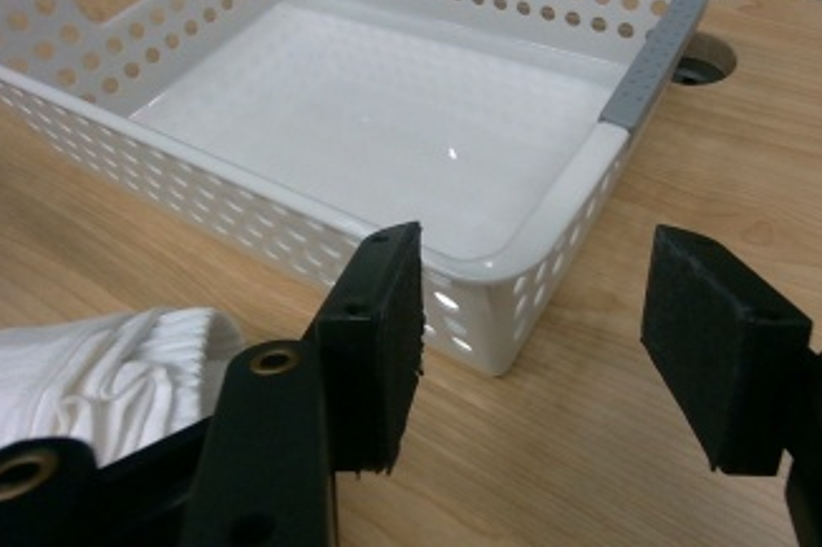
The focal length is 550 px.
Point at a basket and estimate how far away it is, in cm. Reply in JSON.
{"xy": [346, 86], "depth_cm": 31.0}
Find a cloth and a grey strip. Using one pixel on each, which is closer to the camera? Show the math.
Cloth: at (109, 379), depth ≈ 13.3 cm
Grey strip: at (646, 76), depth ≈ 16.9 cm
Comparison: 13.3 < 16.9
Closer to the camera: cloth
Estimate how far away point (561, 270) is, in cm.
21.0
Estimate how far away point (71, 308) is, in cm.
23.7
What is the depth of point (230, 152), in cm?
28.6
